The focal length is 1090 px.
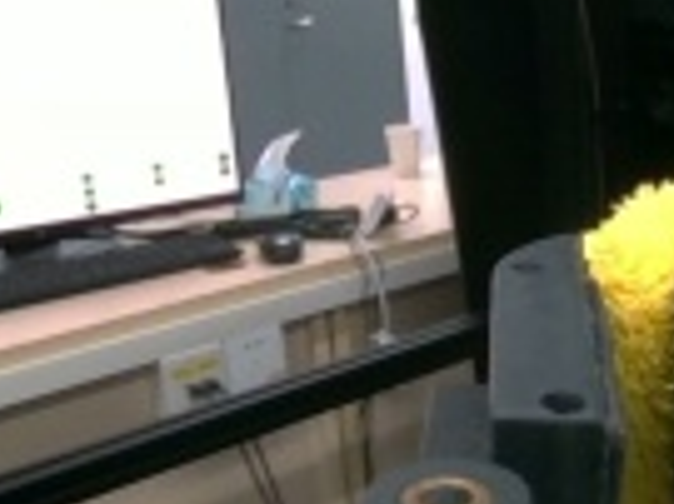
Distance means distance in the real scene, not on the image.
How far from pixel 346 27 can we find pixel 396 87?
1.255 ft

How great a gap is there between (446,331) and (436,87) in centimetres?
28.3

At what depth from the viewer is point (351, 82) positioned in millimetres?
4988

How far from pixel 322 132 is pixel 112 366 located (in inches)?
144.28

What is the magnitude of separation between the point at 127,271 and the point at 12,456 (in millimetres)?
318

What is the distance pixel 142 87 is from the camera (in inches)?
65.04

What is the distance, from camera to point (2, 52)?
156.4 cm

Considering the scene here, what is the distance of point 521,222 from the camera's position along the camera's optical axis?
133.3cm

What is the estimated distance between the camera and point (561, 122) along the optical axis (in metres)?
1.287

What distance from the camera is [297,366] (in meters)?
1.499

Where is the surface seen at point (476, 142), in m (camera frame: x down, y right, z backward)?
(-0.131, 0.169, -1.284)

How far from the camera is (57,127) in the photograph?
161.4 cm

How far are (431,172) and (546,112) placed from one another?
67.9 centimetres

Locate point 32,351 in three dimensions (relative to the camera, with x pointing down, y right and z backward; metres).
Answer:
(0.114, -0.338, -1.306)

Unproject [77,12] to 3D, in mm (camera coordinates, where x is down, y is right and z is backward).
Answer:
(-333, -351, -1593)

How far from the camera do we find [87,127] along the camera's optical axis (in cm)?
163.1

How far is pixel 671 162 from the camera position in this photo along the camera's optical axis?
1340mm
